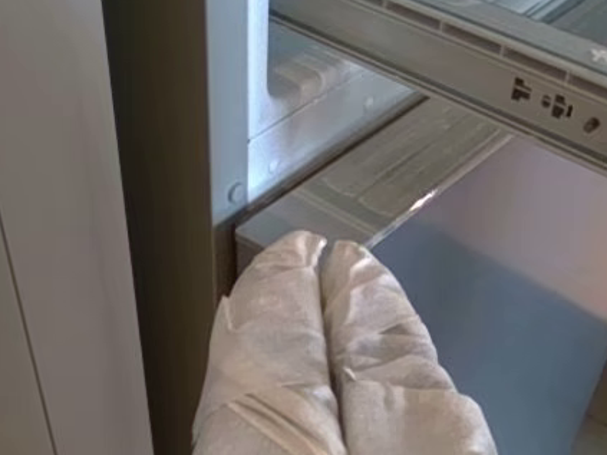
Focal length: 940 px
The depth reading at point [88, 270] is 42.6 cm.
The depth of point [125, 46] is 41.0 cm.
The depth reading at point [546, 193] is 64.1 cm.
